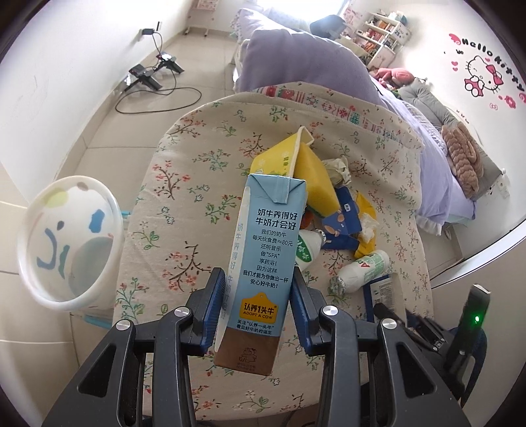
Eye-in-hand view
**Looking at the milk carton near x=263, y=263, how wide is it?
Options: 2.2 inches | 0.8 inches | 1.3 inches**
1.3 inches

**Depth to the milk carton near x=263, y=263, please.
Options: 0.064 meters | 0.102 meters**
0.102 meters

